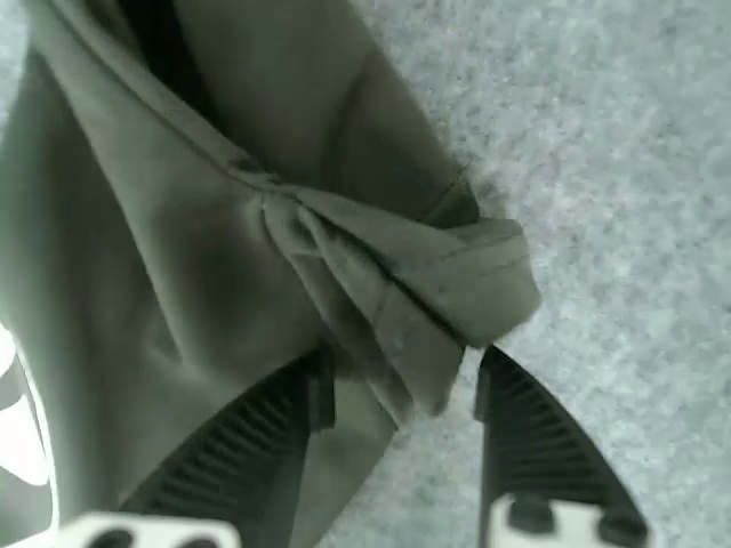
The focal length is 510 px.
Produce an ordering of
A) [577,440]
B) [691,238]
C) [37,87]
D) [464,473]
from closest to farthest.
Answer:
[577,440]
[37,87]
[691,238]
[464,473]

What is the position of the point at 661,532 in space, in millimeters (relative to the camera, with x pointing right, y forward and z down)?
(95, 164, 82)

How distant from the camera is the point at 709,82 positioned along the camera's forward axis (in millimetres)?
127

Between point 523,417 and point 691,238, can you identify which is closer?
point 523,417

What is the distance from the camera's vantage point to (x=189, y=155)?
0.360 ft

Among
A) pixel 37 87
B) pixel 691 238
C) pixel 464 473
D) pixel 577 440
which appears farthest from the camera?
pixel 464 473

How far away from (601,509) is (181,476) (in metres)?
0.066

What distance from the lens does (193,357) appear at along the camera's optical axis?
127 millimetres

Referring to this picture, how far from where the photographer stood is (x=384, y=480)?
0.162 meters

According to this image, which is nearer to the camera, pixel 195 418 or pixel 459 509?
pixel 195 418

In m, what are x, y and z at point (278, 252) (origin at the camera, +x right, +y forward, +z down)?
(-0.019, 0.117, -0.005)

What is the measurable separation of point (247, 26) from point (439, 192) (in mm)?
56

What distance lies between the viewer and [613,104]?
12.9cm

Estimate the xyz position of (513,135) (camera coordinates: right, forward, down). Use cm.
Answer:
(3.8, 13.2, -3.6)

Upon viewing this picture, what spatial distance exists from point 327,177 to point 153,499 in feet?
0.248

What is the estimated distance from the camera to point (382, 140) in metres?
0.121

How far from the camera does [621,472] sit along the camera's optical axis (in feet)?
0.520

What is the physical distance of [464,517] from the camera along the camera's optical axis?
0.164 meters

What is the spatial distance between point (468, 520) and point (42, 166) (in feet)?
0.511

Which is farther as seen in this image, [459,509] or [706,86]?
[459,509]

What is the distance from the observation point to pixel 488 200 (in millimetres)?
137

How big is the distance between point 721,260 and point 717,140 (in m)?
0.032

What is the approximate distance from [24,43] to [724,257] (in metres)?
0.191
